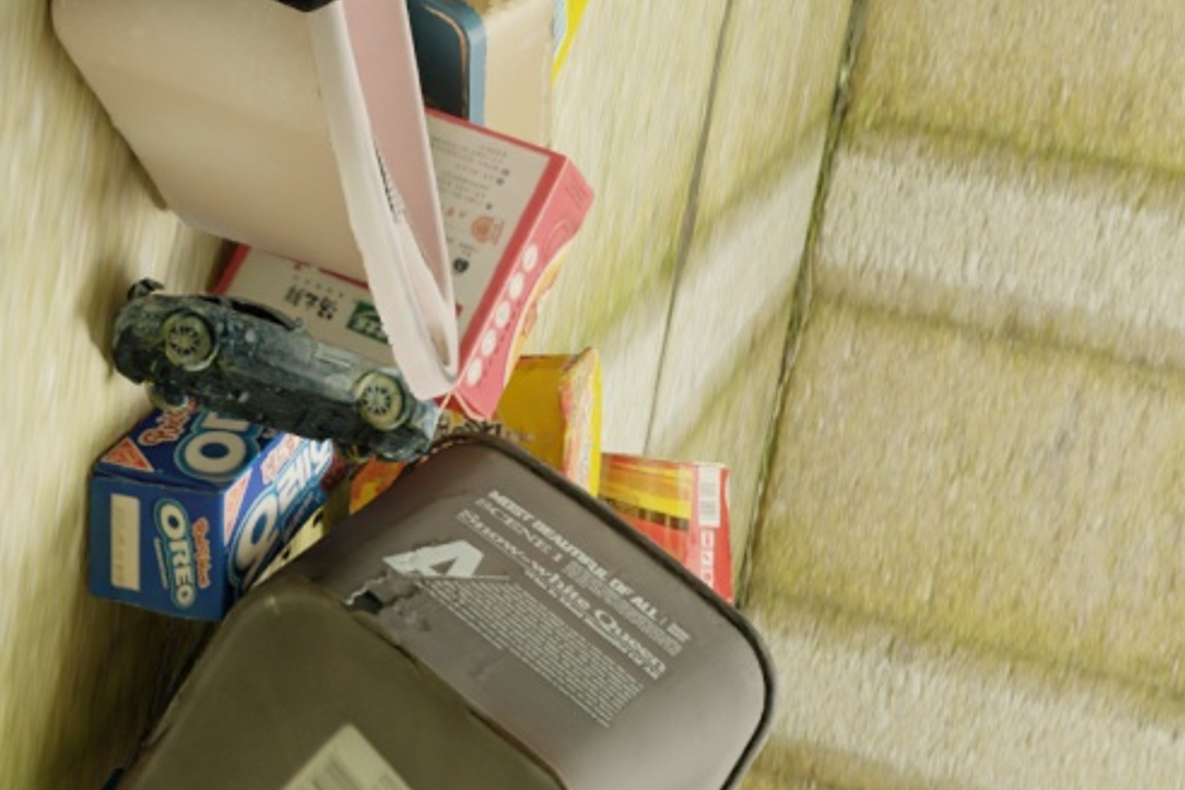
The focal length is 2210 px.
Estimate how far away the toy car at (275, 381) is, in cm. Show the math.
Edges: (110, 328), (440, 419)
Real size ≈ 12.2 cm
Size in the image = √((440 − 110)² + (419 − 328)²) = 342 px
Distance from the camera = focal length × real size / size in the image = 2210 × 12.2 / 342 = 78.8 cm
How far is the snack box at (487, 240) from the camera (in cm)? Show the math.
Edges: (230, 252), (505, 392)
Real size ≈ 12.1 cm
Size in the image = √((505 − 230)² + (392 − 252)²) = 309 px
Distance from the camera = focal length × real size / size in the image = 2210 × 12.1 / 309 = 86.5 cm
